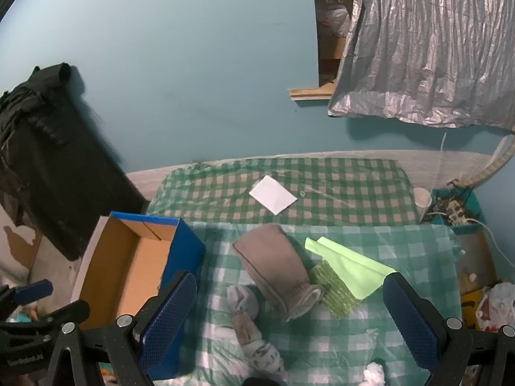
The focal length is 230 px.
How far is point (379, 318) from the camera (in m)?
0.351
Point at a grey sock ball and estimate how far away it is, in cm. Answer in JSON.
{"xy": [244, 297], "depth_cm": 36.6}
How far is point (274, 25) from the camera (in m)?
0.525
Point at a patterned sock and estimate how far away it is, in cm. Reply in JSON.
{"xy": [260, 350], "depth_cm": 29.8}
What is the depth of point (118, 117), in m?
0.765
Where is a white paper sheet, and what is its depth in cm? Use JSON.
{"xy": [273, 194], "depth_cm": 93.1}
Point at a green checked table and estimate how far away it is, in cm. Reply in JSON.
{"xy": [345, 188], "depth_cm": 92.9}
